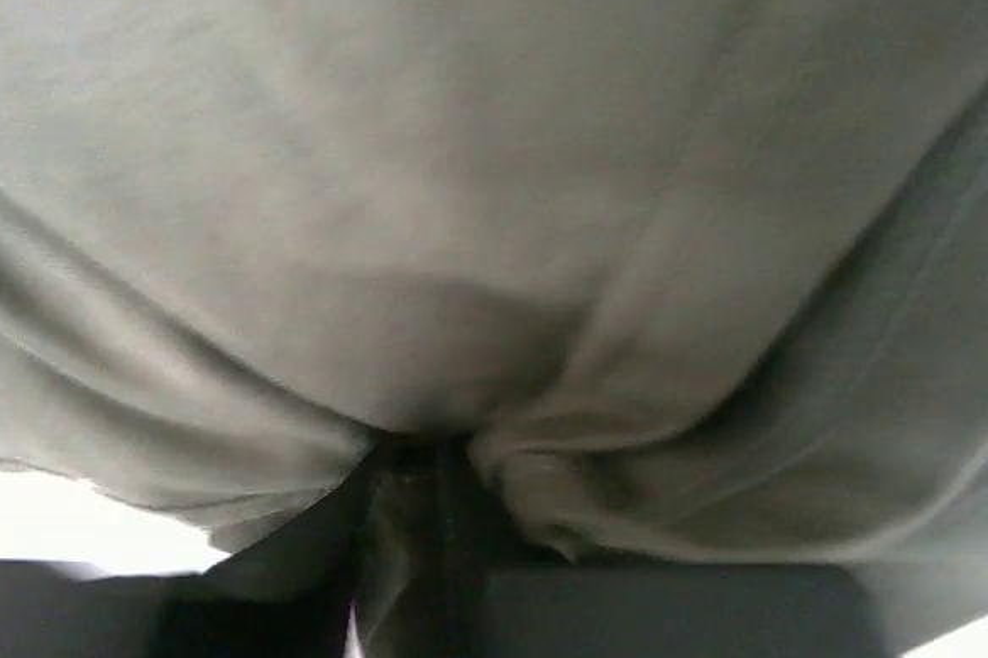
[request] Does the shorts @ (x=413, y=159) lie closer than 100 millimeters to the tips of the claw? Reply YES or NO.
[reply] YES
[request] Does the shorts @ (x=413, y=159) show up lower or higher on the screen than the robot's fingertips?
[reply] higher
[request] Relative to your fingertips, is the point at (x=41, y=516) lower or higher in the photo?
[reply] lower
